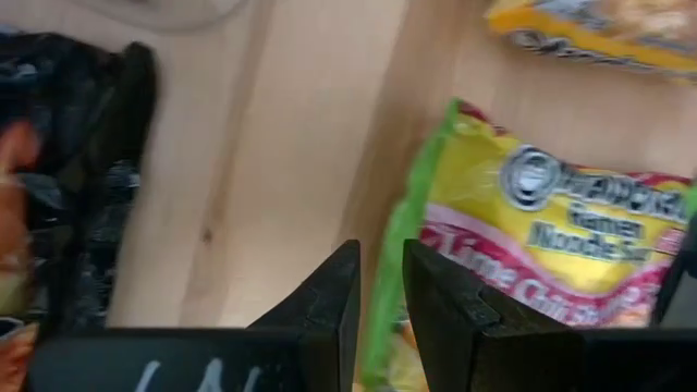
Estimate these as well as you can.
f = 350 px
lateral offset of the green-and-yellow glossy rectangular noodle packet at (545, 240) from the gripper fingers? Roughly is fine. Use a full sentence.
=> I need to move sideways to line up with the green-and-yellow glossy rectangular noodle packet at (545, 240), and the move is 6 centimetres to the right.
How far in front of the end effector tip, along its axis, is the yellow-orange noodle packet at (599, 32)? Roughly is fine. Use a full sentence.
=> Projected onto the approach axis, the distance from the fingertips to the yellow-orange noodle packet at (599, 32) comes to 3 centimetres.
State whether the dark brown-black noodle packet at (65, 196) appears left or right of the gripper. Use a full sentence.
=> The lateral correction needed for the dark brown-black noodle packet at (65, 196) is to the left.
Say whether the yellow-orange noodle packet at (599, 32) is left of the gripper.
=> No
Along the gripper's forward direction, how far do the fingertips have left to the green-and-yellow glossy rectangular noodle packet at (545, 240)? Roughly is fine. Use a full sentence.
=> Along the gripper's pointing direction, the green-and-yellow glossy rectangular noodle packet at (545, 240) lies ahead of the fingertips by 1 centimetre.
